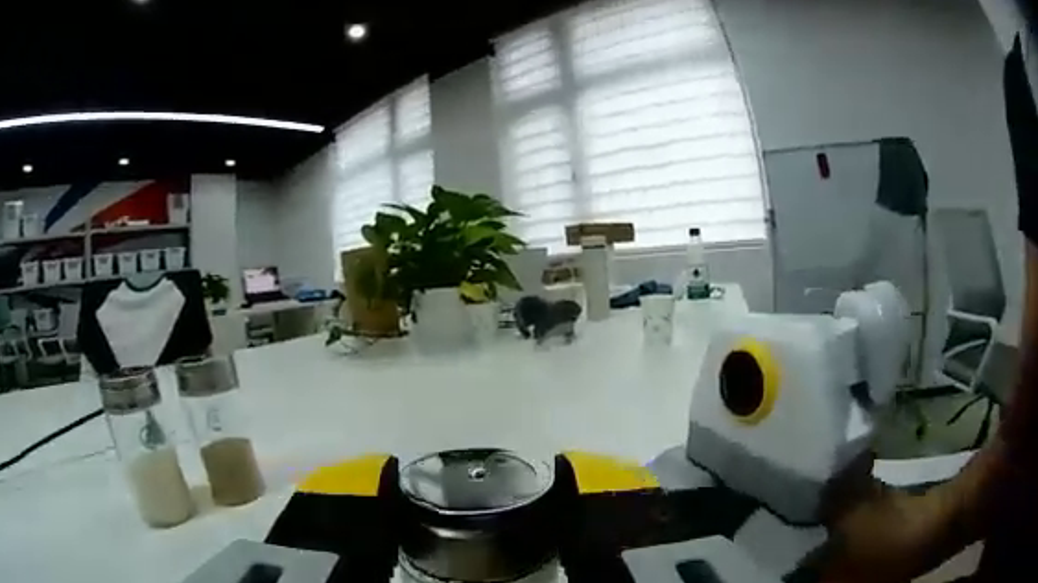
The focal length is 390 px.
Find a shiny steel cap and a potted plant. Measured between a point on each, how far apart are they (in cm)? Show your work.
Shiny steel cap: at (203, 377), depth ≈ 23.3 cm
Potted plant: at (441, 253), depth ≈ 83.9 cm
Gap across the image ≈ 18.6 cm
Depth gap = 83.9 - 23.3 = 60.6 cm
Distance = √(gap across the image² + depth gap²) = √(18.6² + 60.6²) = 63.4 cm
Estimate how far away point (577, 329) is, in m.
0.911
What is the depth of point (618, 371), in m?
0.534
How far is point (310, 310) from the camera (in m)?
2.842
